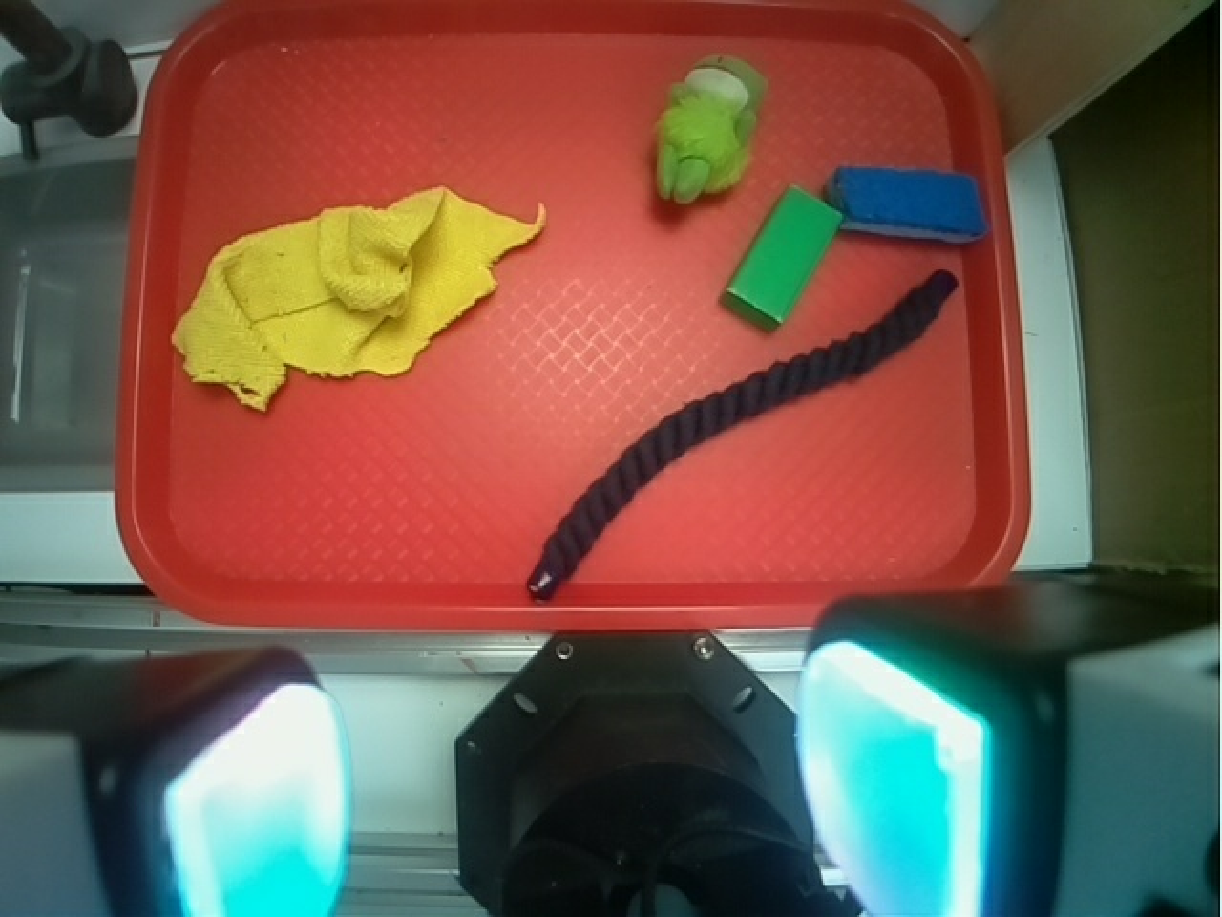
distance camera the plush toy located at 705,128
Somewhere near 26.3 cm.
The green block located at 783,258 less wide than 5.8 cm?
yep
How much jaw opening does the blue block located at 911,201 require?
roughly 3.0 cm
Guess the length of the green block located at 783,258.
Approximately 6.4 cm.
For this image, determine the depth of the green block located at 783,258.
27.5 cm.
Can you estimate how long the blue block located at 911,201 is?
It measures roughly 7.4 cm.
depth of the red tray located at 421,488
That's 27.9 cm.
